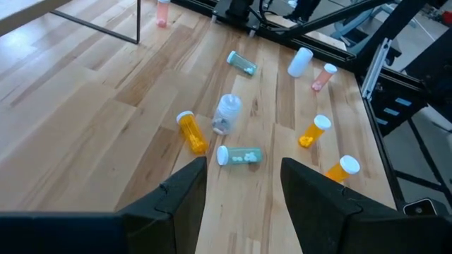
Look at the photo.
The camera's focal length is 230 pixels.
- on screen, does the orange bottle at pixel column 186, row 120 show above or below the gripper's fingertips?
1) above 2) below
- 1
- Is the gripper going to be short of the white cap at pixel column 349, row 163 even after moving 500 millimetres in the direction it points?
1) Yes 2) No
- 2
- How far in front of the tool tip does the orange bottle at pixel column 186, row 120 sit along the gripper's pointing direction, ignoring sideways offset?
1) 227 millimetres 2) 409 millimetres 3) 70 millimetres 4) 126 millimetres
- 1
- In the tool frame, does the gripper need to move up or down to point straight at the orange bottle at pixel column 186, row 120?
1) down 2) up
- 1
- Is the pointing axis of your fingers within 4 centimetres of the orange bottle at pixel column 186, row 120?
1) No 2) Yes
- 1
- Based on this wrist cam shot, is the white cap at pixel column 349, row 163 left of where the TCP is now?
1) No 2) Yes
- 1
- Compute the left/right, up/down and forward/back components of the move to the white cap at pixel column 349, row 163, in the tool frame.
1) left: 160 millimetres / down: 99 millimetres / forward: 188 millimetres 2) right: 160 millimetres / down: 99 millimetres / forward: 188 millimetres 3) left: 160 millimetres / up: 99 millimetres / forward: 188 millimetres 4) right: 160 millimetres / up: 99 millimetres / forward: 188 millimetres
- 2
